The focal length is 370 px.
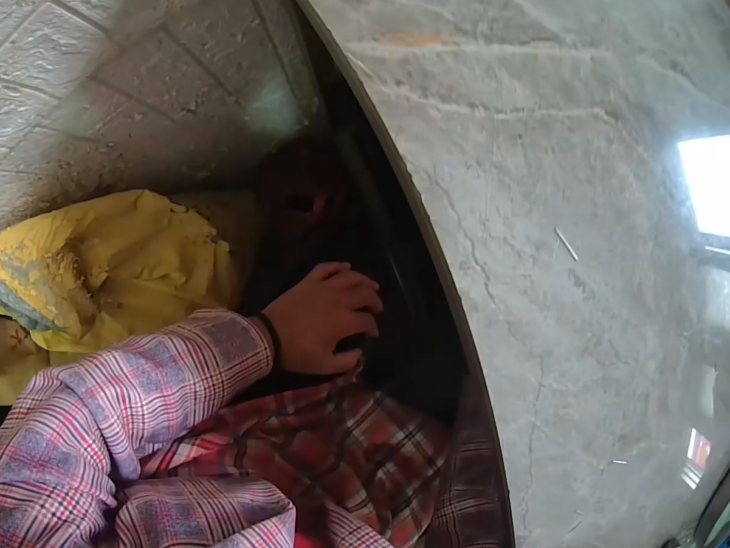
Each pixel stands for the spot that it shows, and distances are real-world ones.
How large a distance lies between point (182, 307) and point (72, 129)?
14.85 inches

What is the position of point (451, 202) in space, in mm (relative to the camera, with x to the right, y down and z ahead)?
(36, -29, 146)

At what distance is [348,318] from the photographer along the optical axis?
0.39 metres

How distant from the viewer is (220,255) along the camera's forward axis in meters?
0.60

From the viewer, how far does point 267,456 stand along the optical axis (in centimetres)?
34.0

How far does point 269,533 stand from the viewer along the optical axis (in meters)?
0.17

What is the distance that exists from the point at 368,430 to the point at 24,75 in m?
0.55

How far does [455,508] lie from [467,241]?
0.28 m

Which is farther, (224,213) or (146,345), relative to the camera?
(224,213)

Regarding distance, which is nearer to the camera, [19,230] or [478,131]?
[478,131]

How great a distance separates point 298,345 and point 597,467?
28.5cm

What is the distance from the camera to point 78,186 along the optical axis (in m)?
0.40

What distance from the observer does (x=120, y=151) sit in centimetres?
39.8

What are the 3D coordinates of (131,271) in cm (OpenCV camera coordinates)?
(-35.4, -0.9, 49.2)

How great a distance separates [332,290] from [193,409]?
0.610 ft

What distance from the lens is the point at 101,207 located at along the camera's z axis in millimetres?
397

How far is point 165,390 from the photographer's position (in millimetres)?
233

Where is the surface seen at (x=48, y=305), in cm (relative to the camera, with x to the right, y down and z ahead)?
(-38.4, 3.3, 33.6)

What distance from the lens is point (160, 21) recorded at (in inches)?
8.41

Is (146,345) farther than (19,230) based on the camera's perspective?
No

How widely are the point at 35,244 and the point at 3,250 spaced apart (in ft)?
0.14

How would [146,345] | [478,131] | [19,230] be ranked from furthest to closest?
[19,230]
[146,345]
[478,131]

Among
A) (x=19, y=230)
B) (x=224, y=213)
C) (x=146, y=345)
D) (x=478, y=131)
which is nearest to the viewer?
(x=478, y=131)
